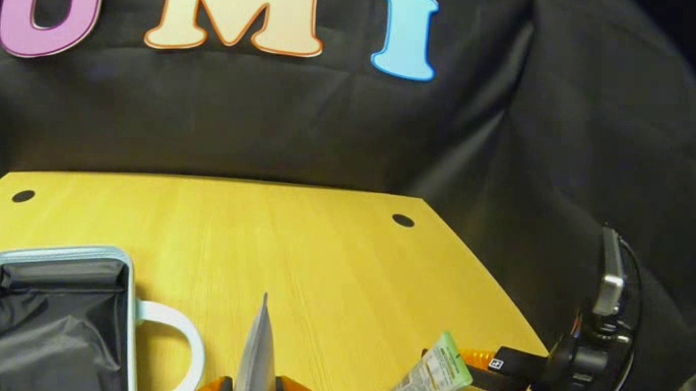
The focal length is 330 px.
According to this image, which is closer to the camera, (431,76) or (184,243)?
(184,243)

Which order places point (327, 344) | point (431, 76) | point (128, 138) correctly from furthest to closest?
point (431, 76)
point (128, 138)
point (327, 344)

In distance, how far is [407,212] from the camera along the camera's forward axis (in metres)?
0.80

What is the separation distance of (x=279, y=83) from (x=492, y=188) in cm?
58.5

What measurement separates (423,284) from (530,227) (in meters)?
0.51

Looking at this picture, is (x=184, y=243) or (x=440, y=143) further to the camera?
(x=440, y=143)

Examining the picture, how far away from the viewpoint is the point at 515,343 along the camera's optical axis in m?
0.46

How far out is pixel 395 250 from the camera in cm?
61.3

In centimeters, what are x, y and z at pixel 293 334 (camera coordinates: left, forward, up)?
(6.1, 35.7, -19.1)

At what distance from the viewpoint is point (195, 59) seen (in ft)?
1.67

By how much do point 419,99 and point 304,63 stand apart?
28.4 cm

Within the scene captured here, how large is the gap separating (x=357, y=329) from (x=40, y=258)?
0.42 m

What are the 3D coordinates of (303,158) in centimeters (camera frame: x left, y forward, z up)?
(9.6, 71.8, 9.3)

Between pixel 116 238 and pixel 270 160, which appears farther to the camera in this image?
pixel 270 160

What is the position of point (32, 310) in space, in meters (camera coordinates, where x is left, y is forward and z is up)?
(0.361, 0.219, -0.139)

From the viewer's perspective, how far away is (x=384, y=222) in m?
0.71

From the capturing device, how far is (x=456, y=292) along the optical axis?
543 mm

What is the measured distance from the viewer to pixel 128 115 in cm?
51.2

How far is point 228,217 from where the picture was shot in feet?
1.83

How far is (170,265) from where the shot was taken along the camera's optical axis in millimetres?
399

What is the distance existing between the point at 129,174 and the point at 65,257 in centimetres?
41.3

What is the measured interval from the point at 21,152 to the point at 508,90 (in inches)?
46.38

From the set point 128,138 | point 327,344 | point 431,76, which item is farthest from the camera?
point 431,76
